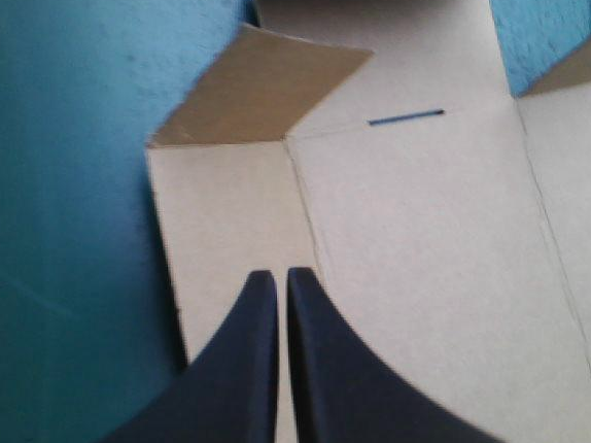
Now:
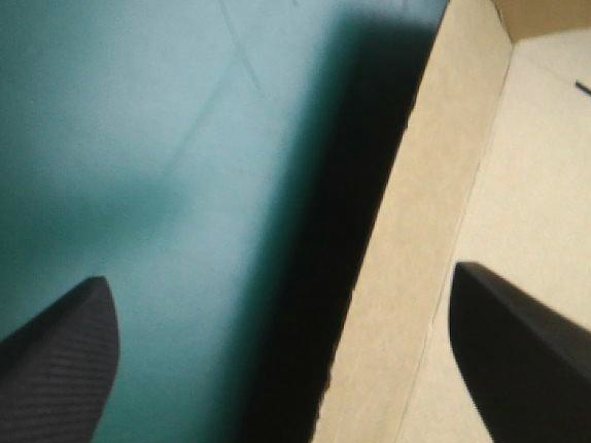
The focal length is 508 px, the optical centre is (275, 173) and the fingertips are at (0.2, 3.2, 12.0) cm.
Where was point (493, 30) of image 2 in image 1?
[239, 156]
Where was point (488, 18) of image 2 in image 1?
[223, 156]
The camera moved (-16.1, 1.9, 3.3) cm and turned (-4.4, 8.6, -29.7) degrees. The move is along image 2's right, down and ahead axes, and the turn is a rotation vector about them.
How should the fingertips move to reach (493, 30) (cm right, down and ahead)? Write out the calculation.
Match in image 1: (239, 156)
Lens distortion: small
With the camera's turn undone = (239, 156) rotated by (4.4, -8.6, 29.7) degrees = (188, 82)
Parallax in x = 188 - 493 = -305 px
Pixels from centre = 188 - 275 = -87 px
Depth = (focal length * move right - pixels from centre * move ahead) / parallax = (508 * (-16.1) - (-87) * 3.3) / (-305) = (-8178.8 - (-287.1)) / (-305) = -7891.7 / (-305) = 25.9 cm
Right of the camera = (x - centre x) * depth / focal length = (493 - 275) * 25.9 / 508 = 11.1 cm
Down from the camera = (y - centre y) * depth / focal length = (30 - 173) * 25.9 / 508 = -7.3 cm
From the fingertips = (right, down, depth) - fingertips = (11.1, -7.3, 25.9) - (0.2, 3.2, 12.0) = (10.9, -10.5, 13.9) cm
Between the fingers? no
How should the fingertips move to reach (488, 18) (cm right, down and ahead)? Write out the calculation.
Match in image 1: (223, 156)
Lens distortion: small
With the camera's turn undone = (223, 156) rotated by (4.4, -8.6, 29.7) degrees = (173, 73)
Parallax in x = 173 - 488 = -315 px
Pixels from centre = 173 - 275 = -102 px
Depth = (focal length * move right - pixels from centre * move ahead) / parallax = (508 * (-16.1) - (-102) * 3.3) / (-315) = (-8178.8 - (-336.6)) / (-315) = -7842.2 / (-315) = 24.9 cm
Right of the camera ~ 10.3 cm
Down from the camera ~ -7.5 cm
From the fingertips = (right, down, depth) - fingertips = (10.3, -7.5, 24.9) - (0.2, 3.2, 12.0) = (10.1, -10.7, 12.9) cm
Between the fingers? no
